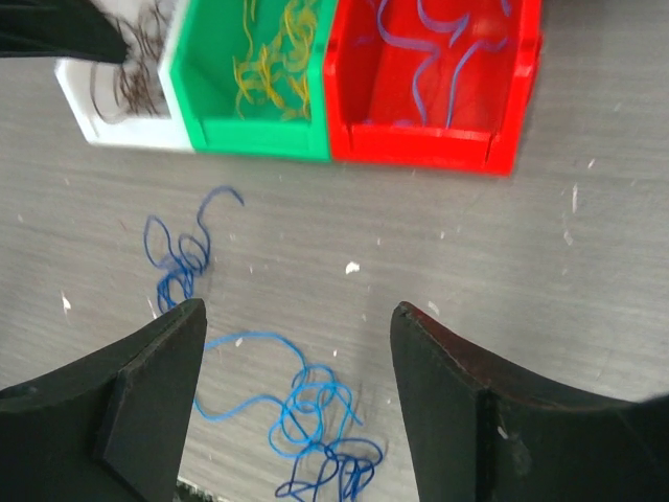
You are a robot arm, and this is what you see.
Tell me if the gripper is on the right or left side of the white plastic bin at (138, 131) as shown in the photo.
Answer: right
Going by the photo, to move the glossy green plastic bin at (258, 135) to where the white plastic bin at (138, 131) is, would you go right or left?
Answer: left
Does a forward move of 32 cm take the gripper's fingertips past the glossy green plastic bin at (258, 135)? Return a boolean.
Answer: true
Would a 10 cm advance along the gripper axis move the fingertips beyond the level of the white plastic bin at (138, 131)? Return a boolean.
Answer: false
